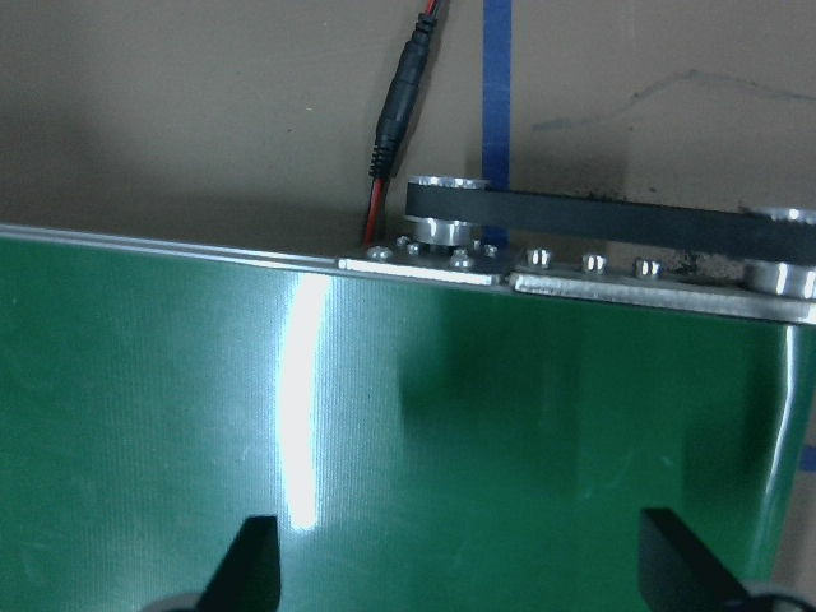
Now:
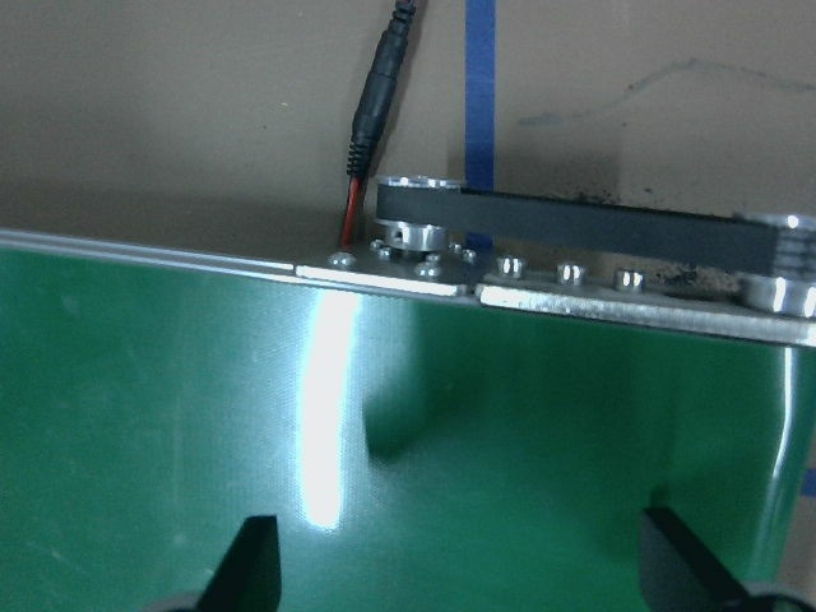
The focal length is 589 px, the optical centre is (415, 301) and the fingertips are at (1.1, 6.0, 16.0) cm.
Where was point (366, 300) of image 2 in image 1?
[402, 290]
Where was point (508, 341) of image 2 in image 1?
[535, 324]
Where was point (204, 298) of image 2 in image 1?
[229, 289]
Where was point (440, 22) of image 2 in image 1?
[459, 33]
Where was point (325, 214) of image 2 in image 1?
[347, 213]
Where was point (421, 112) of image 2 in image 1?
[440, 117]
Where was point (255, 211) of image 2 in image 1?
[277, 210]
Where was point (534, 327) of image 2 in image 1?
[561, 311]
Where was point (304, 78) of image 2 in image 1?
[327, 84]
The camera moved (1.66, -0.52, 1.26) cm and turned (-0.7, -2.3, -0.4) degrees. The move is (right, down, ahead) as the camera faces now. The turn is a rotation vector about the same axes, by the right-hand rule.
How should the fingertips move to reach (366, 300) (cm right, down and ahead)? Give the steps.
Match in image 1: (402, 290)
Lens distortion: small
Without the rotation = (402, 290) rotated by (0.7, 2.3, 0.4) degrees = (426, 283)
Parallax in x = 426 − 366 = 60 px
Pixels from centre = 426 − 415 = 11 px
Depth = (focal length × move right − pixels from centre × move ahead) ÷ parallax = (589 × 1.66 − 11 × 1.26) ÷ 60 = (977.74 − 13.86) ÷ 60 = 963.88 ÷ 60 = 16.1 cm
Right of the camera = (x − centre x) × depth ÷ focal length = (366 − 415) × 16.1 ÷ 589 = -1.3 cm
Down from the camera = (y − centre y) × depth ÷ focal length = (300 − 301) × 16.1 ÷ 589 = 0.0 cm
Offset = (right, down, depth) − fingertips = (-1.3, 0.0, 16.1) − (1.1, 6.0, 16.0) = (-2.4, -6.0, 0.1) cm
Between the fingers? no
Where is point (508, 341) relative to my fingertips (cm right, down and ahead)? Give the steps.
Match in image 1: (535, 324)
Lens distortion: small
Without the rotation = (535, 324) rotated by (0.7, 2.3, 0.4) degrees = (560, 318)
Parallax in x = 560 − 508 = 52 px
Pixels from centre = 560 − 415 = 145 px
Depth = (focal length × move right − pixels from centre × move ahead) ÷ parallax = (589 × 1.66 − 145 × 1.26) ÷ 52 = (977.74 − 182.7) ÷ 52 = 795.04 ÷ 52 = 15.3 cm
Right of the camera = (x − centre x) × depth ÷ focal length = (508 − 415) × 15.3 ÷ 589 = 2.4 cm
Down from the camera = (y − centre y) × depth ÷ focal length = (341 − 301) × 15.3 ÷ 589 = 1.0 cm
Offset = (right, down, depth) − fingertips = (2.4, 1.0, 15.3) − (1.1, 6.0, 16.0) = (1.3, -5.0, -0.7) cm
Between the fingers? no
